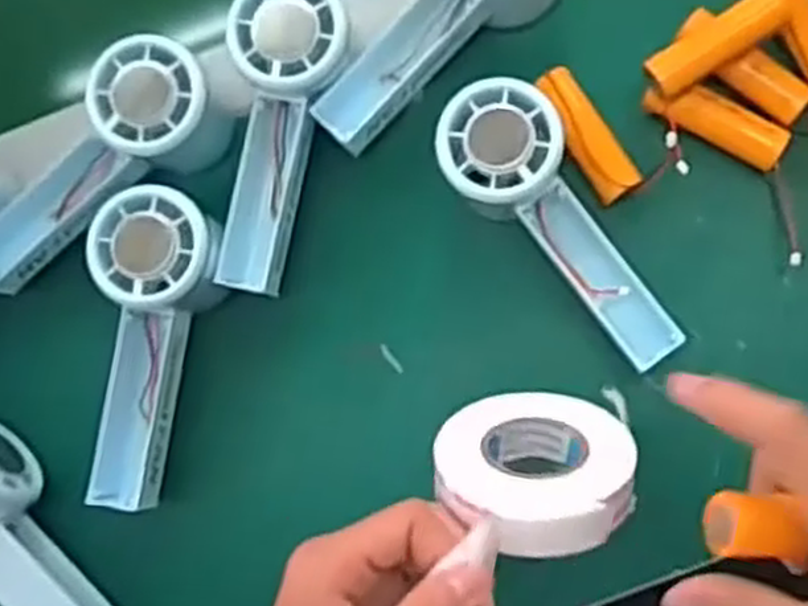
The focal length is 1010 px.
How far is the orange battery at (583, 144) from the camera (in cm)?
49.1
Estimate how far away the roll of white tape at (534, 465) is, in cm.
40.4
